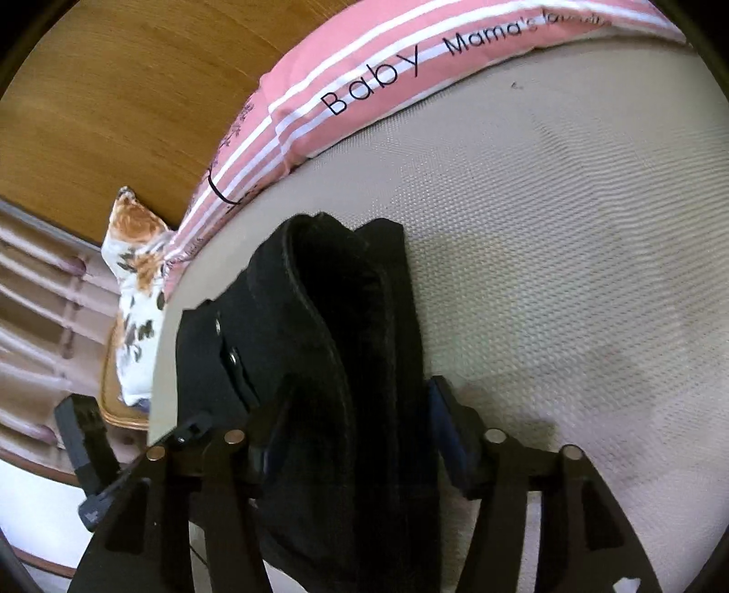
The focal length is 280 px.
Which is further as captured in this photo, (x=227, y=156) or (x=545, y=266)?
(x=227, y=156)

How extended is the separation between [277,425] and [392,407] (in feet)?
0.154

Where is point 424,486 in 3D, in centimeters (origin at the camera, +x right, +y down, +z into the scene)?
(2.6, 7.6, 10.1)

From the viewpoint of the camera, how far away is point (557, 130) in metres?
0.112

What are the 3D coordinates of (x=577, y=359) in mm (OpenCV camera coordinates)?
(85, 20, 86)

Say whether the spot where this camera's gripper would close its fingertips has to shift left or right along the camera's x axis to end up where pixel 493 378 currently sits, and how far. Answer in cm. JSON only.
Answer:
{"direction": "right", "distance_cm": 5.4}

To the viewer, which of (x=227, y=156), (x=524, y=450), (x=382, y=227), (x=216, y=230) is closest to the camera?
(x=524, y=450)

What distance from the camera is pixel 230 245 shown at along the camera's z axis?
0.339 m

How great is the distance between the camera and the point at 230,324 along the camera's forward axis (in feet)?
0.509

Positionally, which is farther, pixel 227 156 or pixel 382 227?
pixel 227 156

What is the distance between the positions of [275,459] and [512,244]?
133mm

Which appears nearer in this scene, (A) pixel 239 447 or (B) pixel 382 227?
(A) pixel 239 447

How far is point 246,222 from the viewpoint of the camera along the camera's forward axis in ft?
1.066

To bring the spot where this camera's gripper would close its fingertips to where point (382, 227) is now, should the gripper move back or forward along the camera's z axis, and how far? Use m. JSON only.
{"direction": "forward", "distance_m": 0.037}

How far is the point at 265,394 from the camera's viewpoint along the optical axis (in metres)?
0.134

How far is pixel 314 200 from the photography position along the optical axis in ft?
0.780

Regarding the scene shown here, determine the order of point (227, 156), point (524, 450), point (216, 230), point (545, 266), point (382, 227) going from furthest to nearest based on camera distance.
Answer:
point (216, 230) > point (227, 156) > point (382, 227) > point (545, 266) > point (524, 450)

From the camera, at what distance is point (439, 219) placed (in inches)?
5.88

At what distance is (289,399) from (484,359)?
82 millimetres

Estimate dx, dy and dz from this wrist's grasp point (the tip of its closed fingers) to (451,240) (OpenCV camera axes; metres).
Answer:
(0.046, -0.073, 0.012)

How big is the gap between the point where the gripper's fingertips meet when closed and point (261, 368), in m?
0.053

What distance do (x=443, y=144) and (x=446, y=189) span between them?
44mm

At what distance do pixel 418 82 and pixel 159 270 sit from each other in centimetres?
74.9

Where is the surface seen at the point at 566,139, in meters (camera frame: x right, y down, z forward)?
(0.117, -0.097, 0.107)

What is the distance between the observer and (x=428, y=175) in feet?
0.537

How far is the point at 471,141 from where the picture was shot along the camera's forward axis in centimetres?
15.0
